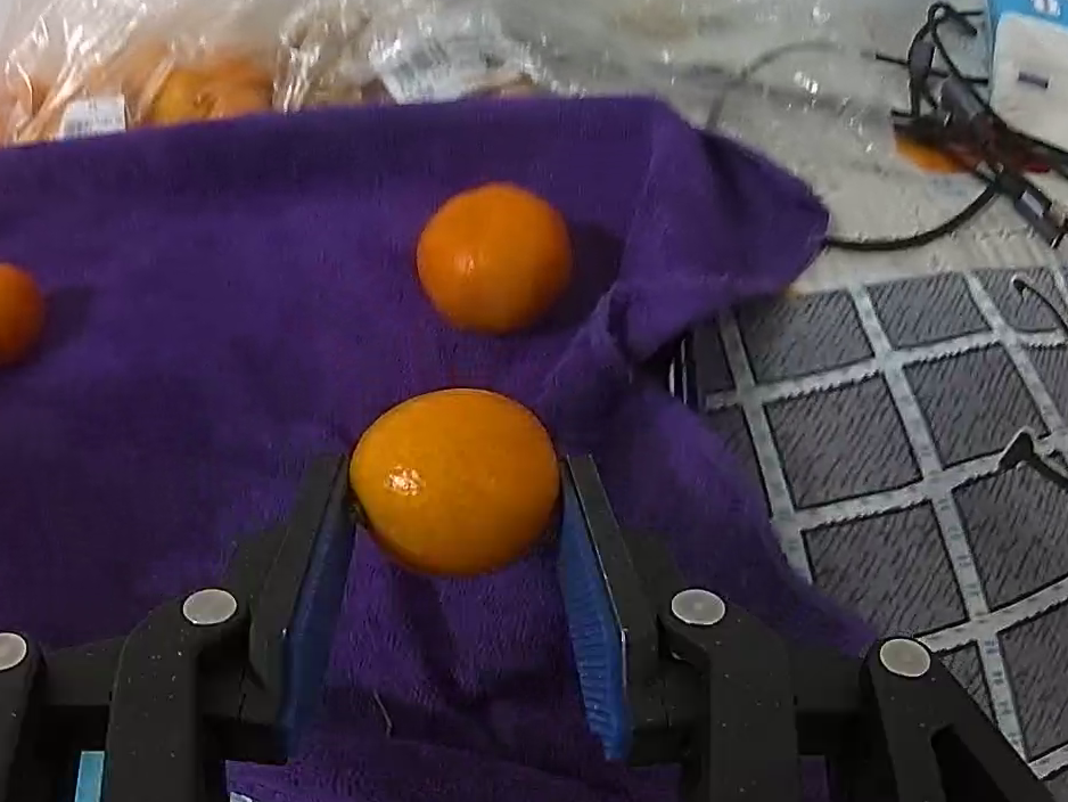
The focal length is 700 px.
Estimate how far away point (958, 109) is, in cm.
22.0
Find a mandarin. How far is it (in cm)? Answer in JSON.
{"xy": [494, 256], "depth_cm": 18.0}
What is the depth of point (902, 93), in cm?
26.2
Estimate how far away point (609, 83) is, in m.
0.253
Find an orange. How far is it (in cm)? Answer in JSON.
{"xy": [454, 479], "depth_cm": 10.0}
